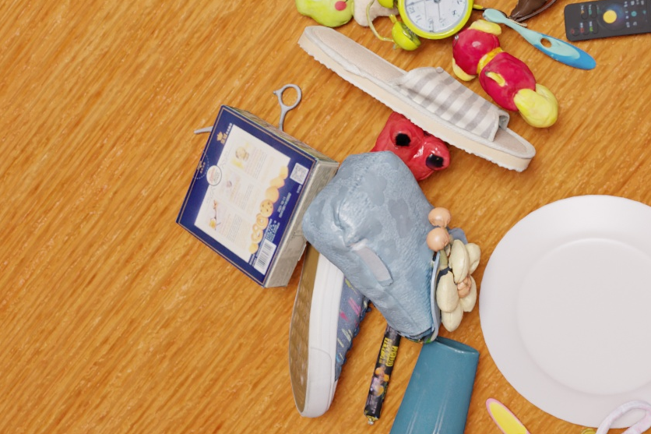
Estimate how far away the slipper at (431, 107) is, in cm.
72.8
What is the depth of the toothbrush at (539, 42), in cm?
74.8
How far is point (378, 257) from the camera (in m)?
0.627
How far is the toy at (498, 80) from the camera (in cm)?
72.4
